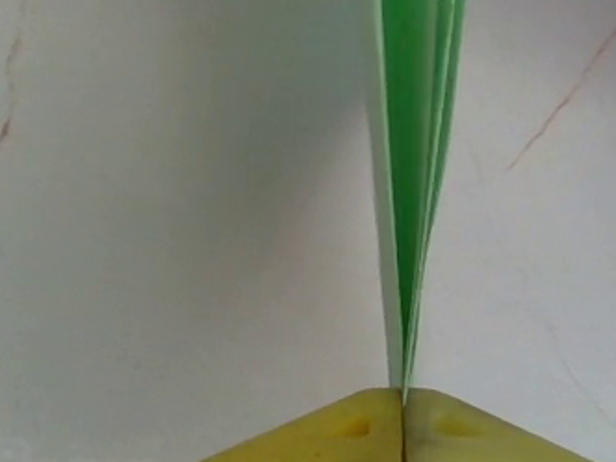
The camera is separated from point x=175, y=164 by 16.4cm.
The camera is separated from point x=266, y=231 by 17.4cm.
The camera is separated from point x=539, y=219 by 19.9cm.
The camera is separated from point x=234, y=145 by 16.8cm.
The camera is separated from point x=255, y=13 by 16.4cm.
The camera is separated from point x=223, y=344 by 17.5cm.
